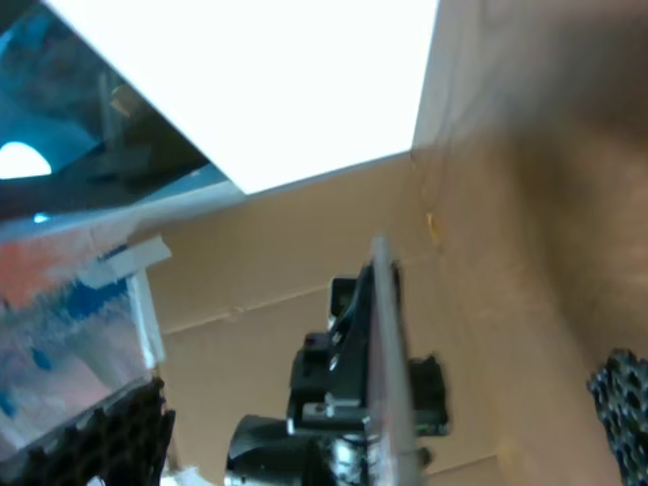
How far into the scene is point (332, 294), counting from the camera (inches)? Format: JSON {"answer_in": 13.3}
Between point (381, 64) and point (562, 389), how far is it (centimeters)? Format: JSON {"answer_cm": 43.9}
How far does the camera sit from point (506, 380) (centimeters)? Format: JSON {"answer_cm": 61.3}
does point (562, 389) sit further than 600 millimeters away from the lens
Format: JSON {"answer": false}
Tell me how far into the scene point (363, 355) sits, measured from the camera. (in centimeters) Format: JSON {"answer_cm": 23.7}
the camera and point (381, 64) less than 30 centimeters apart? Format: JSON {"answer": false}
